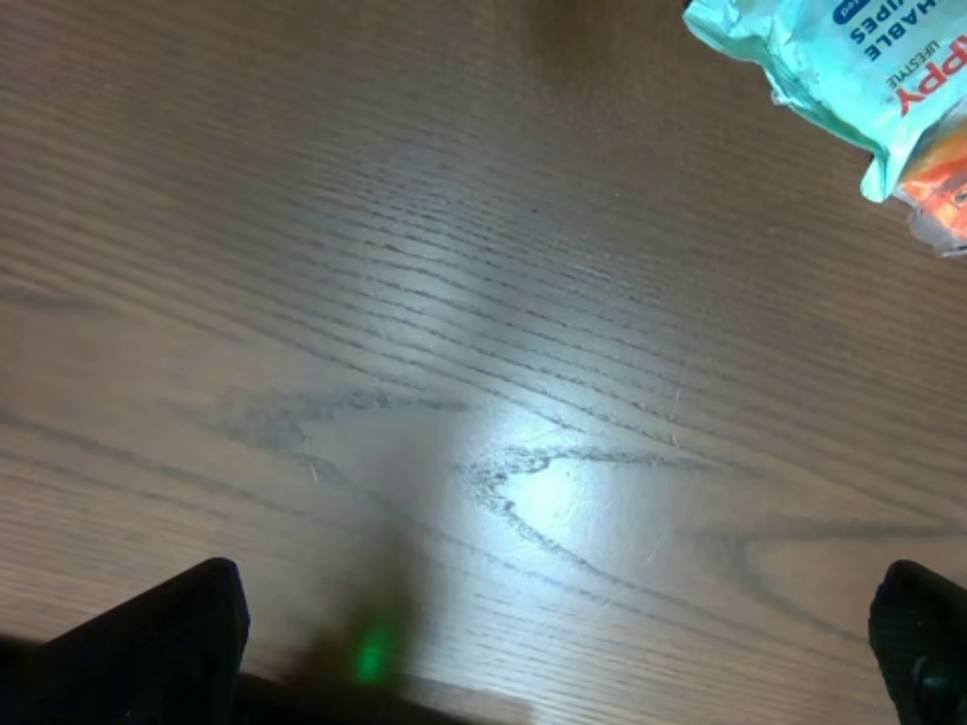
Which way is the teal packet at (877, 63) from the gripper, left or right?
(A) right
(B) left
A
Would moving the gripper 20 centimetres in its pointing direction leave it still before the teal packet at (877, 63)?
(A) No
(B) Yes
A
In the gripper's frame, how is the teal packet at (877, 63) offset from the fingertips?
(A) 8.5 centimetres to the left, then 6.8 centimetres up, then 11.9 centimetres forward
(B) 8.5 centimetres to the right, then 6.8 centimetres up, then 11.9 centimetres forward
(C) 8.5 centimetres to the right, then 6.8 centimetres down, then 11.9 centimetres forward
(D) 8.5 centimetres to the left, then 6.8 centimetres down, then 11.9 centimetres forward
B
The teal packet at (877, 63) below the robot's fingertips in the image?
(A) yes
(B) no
B
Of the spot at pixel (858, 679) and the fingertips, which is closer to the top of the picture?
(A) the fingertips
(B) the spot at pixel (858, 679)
A
